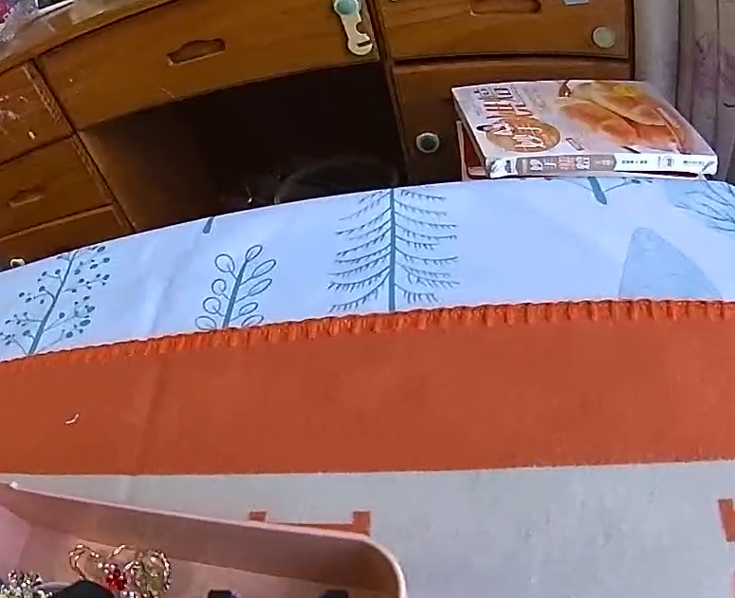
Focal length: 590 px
Prompt: dist the surface at (x=229, y=241) to the surface at (x=183, y=557), in centimetres? No need to be exact. Answer in a sentence.
Response: The Euclidean distance from the surface at (x=229, y=241) to the surface at (x=183, y=557) measures 19 centimeters.

Prompt: dist the surface at (x=126, y=546) to the surface at (x=413, y=128), in centimetres? No need to be exact. Answer in a sentence.
Response: The Euclidean distance from the surface at (x=126, y=546) to the surface at (x=413, y=128) measures 73 centimeters.

Prompt: dist the surface at (x=319, y=364) to the surface at (x=225, y=415), in centimetres? No need to be exact. Answer in a sentence.
Response: The Euclidean distance from the surface at (x=319, y=364) to the surface at (x=225, y=415) measures 5 centimeters.

Prompt: Need depth of the surface at (x=722, y=555) from the camera. [centimetres] No need to be exact. Answer in a sentence.
Response: In this image, the depth of the surface at (x=722, y=555) is roughly 16 centimeters.

Prompt: Which is the more faraway one, the surface at (x=319, y=364) or the surface at (x=126, y=546)? Answer in a sentence.
Response: Of the surface at (x=319, y=364) and the surface at (x=126, y=546), the more remote from the camera is the surface at (x=319, y=364).

Prompt: Which is closest to the camera between the surface at (x=413, y=128) and the surface at (x=229, y=241)? Answer in a sentence.
Response: In this photo, of the surface at (x=413, y=128) and the surface at (x=229, y=241), the one closer to the camera is the surface at (x=229, y=241).

Prompt: Depth of the surface at (x=183, y=557) from the viewer, in centimetres? No need to be exact. Answer in a sentence.
Response: The surface at (x=183, y=557) lies at roughly 18 centimeters from the camera.

Prompt: the depth at the surface at (x=225, y=415), in centimetres? No need to be exact. Answer in a sentence.
Response: The distance between the lens and the surface at (x=225, y=415) is 23 centimeters.

